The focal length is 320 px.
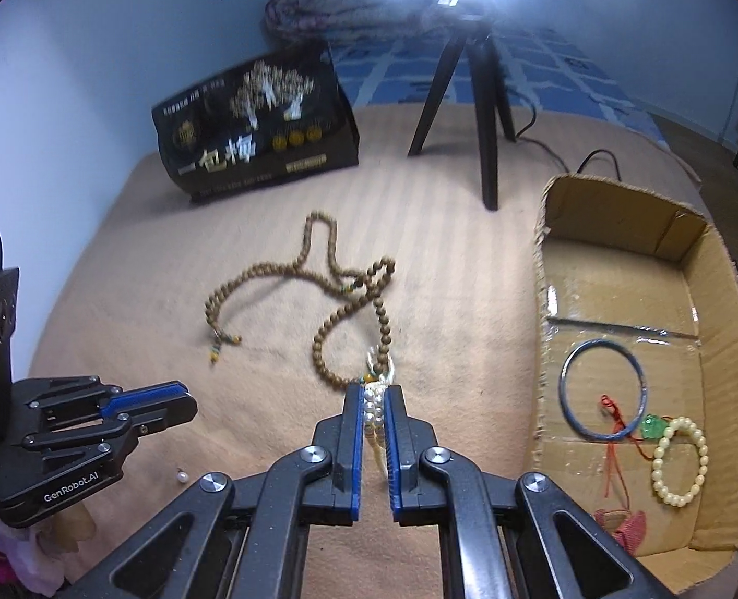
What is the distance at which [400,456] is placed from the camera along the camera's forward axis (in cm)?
7.6

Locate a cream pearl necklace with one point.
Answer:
[373,407]

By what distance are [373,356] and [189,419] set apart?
13.0 cm

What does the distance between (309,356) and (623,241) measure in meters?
0.277

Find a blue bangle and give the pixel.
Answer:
(603,389)

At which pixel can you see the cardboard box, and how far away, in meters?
(621, 207), 0.187 meters

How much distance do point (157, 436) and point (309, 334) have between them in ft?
0.543

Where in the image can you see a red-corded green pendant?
(653, 428)

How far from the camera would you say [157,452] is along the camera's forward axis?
20.5 cm

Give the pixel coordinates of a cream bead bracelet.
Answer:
[679,462]

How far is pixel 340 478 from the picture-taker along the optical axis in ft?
0.243

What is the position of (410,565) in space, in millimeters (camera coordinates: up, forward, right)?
(-156, 140, 25)

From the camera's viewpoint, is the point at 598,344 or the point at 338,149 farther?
the point at 338,149

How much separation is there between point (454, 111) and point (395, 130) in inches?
3.77

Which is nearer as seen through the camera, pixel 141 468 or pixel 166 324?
pixel 141 468

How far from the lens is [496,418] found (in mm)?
179

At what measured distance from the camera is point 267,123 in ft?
0.994

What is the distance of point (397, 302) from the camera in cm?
23.8

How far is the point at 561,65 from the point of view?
521 mm

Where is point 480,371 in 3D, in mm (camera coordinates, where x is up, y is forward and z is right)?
(-47, 197, 73)

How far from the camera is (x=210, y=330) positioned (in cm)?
26.1

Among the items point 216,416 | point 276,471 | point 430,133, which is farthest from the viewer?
point 430,133
